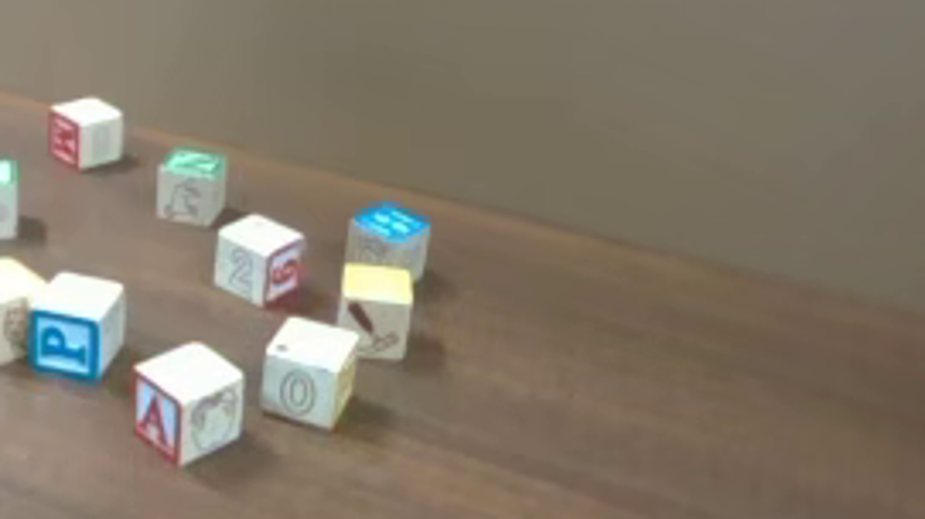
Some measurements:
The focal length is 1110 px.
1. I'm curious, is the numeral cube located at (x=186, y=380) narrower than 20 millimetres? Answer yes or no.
No.
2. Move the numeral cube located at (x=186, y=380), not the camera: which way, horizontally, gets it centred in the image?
right
